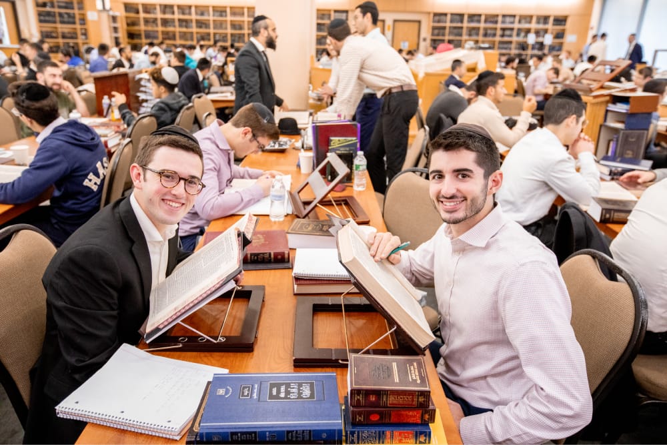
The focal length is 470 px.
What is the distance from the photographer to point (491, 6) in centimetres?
1608

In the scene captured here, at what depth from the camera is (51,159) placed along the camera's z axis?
2543mm

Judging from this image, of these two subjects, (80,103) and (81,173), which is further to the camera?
(80,103)

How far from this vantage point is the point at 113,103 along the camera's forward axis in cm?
482

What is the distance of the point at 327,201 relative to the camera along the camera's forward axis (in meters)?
2.53

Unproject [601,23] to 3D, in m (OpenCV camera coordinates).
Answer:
(9.07, -6.73, 15.80)

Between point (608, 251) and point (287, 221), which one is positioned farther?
point (287, 221)

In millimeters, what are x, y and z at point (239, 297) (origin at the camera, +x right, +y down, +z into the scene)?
(-318, 252, 1570)

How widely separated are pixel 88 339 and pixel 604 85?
21.9 feet

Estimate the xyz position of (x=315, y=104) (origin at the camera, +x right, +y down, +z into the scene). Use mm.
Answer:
(-245, -1634, 6453)

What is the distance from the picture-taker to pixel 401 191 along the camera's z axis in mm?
2379

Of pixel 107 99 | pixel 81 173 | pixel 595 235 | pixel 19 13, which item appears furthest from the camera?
pixel 19 13

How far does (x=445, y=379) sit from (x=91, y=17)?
56.7ft

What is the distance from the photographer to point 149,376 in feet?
3.75

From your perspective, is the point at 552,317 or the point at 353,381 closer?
the point at 353,381

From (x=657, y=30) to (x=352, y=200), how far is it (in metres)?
14.4

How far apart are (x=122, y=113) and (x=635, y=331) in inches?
179

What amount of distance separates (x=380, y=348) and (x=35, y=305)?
1.06 meters

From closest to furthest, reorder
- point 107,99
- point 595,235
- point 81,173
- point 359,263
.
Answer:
1. point 359,263
2. point 595,235
3. point 81,173
4. point 107,99

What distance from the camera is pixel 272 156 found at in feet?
11.9

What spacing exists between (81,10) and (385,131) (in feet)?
50.3

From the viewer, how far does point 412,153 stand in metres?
3.56

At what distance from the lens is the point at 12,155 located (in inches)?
124
